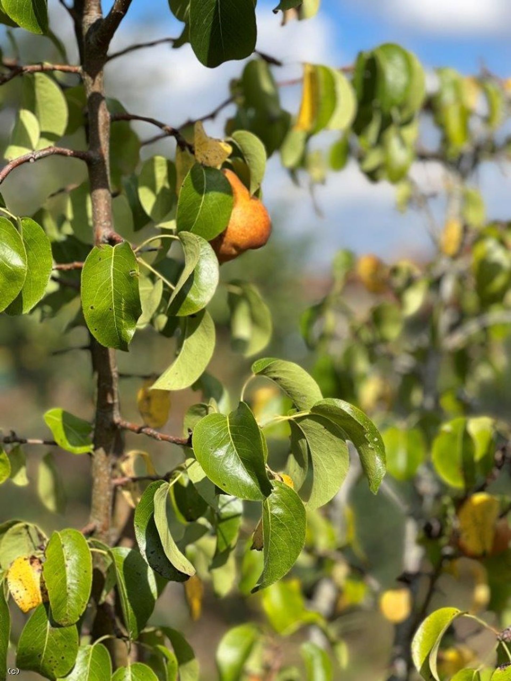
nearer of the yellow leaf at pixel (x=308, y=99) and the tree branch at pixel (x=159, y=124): the tree branch
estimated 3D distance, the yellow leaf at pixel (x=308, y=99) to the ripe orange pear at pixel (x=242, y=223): 301 mm
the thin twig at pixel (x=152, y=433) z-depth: 800 mm
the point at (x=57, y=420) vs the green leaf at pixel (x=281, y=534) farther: the point at (x=57, y=420)
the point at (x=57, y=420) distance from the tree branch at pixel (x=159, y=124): 223 mm
